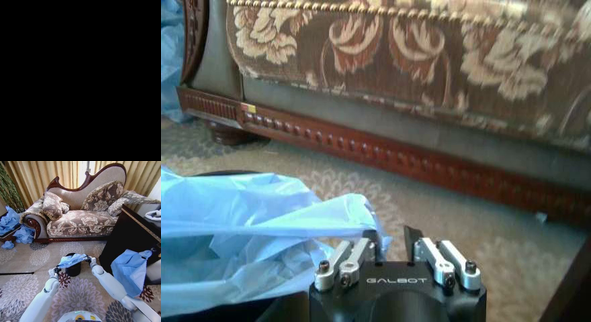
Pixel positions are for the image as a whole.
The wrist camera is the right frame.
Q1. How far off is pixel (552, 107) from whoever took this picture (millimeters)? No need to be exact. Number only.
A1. 489

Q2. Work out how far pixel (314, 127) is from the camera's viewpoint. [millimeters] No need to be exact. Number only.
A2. 730

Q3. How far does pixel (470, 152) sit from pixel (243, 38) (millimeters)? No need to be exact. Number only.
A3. 685

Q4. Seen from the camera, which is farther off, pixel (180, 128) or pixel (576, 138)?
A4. pixel (180, 128)

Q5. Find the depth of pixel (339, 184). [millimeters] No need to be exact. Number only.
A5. 778

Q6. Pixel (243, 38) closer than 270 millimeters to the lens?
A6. Nope.

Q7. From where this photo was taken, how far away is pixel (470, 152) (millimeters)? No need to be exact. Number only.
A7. 655

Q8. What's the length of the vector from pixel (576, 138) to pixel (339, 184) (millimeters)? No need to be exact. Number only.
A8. 659

